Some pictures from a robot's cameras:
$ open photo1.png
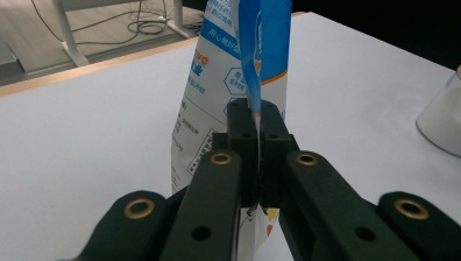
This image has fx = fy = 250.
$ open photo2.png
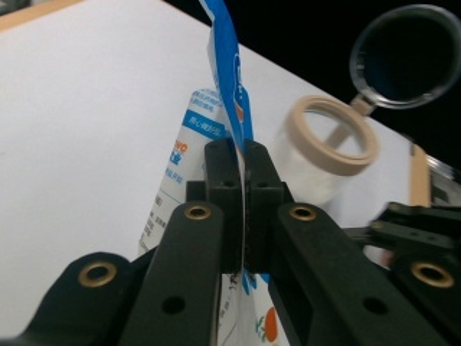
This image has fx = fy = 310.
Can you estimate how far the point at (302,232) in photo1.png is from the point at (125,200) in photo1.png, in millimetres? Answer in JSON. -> {"answer_mm": 50}
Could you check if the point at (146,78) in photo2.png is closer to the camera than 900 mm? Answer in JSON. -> {"answer": true}
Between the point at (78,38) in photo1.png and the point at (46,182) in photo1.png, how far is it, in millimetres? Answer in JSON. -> {"answer_mm": 1844}
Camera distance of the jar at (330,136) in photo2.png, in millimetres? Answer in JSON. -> {"answer_mm": 290}
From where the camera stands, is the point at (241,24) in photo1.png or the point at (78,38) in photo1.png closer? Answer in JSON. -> {"answer": "point at (241,24) in photo1.png"}
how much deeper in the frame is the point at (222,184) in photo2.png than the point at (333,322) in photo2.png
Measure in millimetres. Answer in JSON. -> {"answer_mm": 35}
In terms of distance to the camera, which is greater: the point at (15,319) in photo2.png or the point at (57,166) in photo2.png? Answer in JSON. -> {"answer": "point at (57,166) in photo2.png"}
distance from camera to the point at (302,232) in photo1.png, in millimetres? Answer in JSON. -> {"answer_mm": 73}
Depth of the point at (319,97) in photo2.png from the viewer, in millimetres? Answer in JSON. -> {"answer_mm": 286}
